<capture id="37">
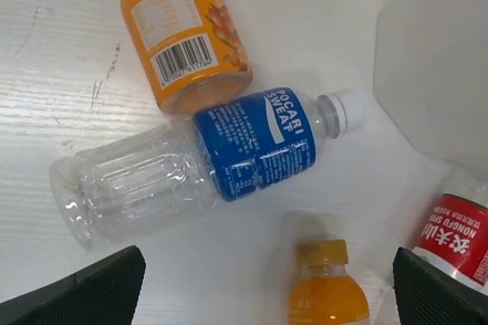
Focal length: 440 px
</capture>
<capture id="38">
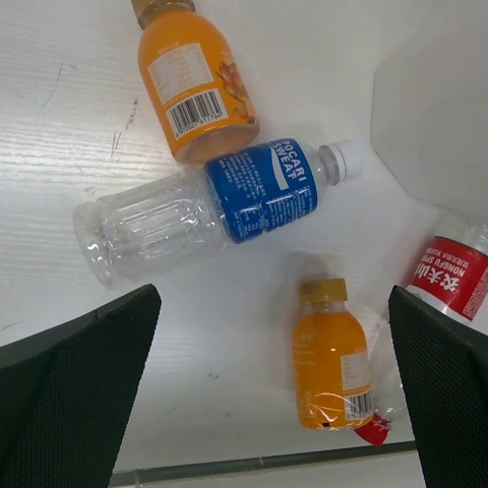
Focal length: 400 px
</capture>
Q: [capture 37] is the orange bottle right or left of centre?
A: right
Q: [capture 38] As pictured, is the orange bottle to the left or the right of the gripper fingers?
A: right
